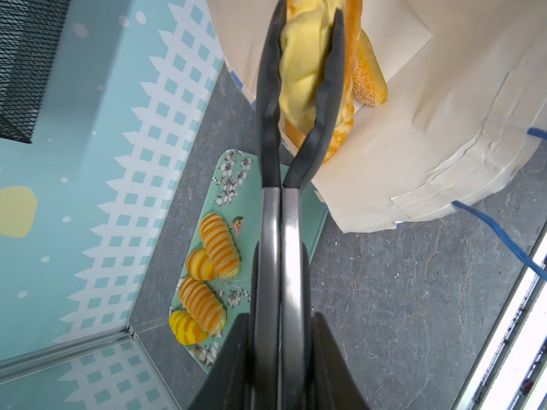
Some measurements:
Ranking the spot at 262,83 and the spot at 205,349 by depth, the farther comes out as the spot at 205,349.
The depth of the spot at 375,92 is thirty-four centimetres.
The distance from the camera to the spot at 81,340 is sixty-eight centimetres.
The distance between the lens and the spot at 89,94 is forty-nine centimetres.
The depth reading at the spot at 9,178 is forty-six centimetres.
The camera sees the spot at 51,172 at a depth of fifty centimetres.
